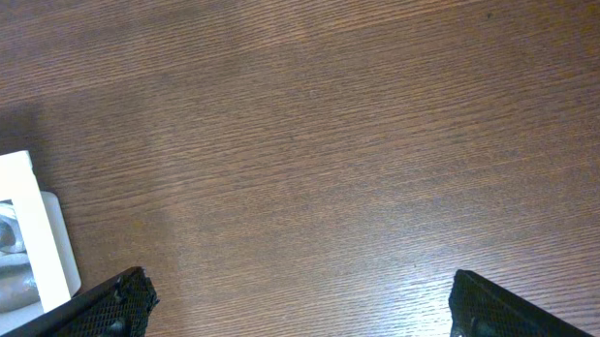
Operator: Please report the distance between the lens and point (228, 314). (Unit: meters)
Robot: 0.256 meters
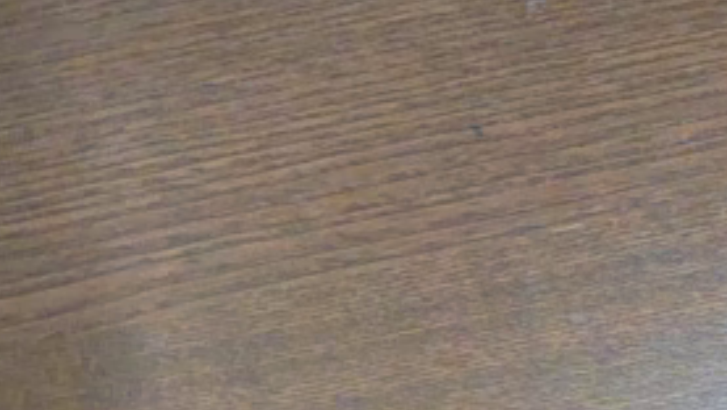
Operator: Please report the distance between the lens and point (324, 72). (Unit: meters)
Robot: 0.264 meters
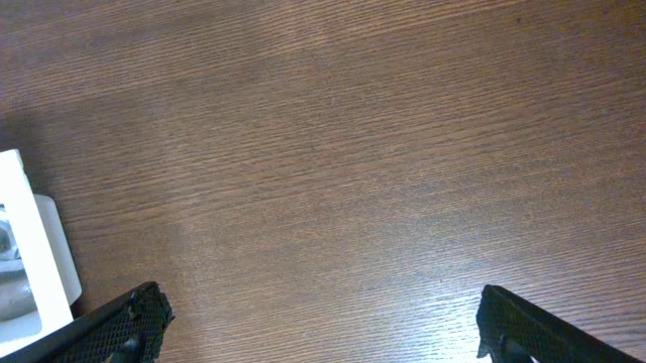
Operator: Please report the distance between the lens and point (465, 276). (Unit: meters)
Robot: 0.247 meters
